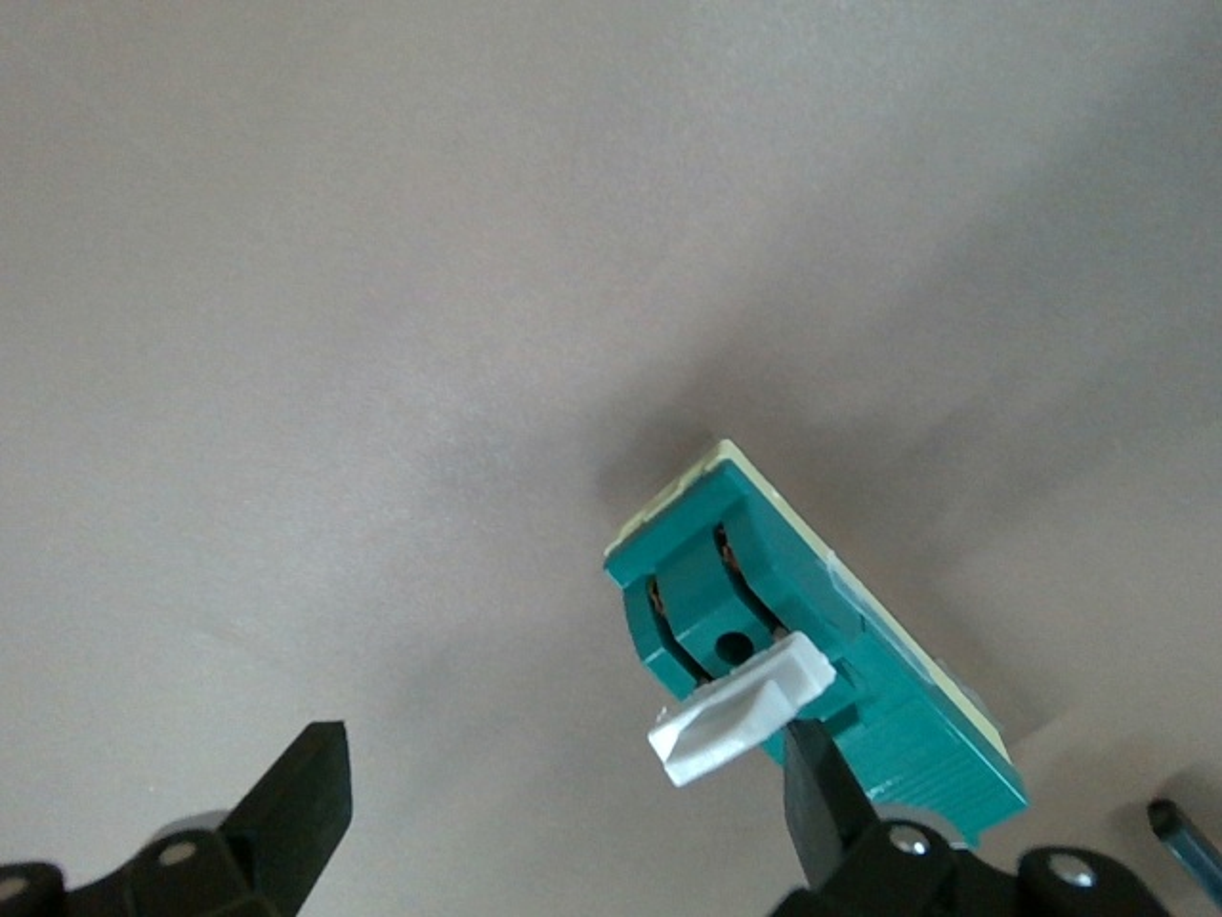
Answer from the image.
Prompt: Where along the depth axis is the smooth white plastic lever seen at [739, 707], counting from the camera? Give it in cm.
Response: 15.5 cm.

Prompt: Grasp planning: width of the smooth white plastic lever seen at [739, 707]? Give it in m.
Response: 0.015 m.

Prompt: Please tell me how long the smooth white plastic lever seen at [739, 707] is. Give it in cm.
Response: 4.3 cm.

